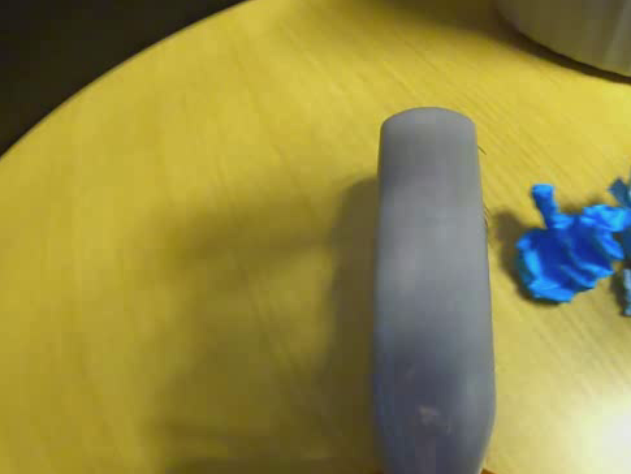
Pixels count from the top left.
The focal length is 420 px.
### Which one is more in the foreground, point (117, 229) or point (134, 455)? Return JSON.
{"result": "point (134, 455)"}

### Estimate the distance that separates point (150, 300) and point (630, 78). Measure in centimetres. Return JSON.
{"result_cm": 31}

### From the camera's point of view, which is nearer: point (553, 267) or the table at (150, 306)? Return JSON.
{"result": "point (553, 267)"}

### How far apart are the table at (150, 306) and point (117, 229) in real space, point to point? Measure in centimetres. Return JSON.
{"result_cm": 6}

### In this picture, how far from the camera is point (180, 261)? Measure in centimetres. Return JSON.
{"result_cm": 21}

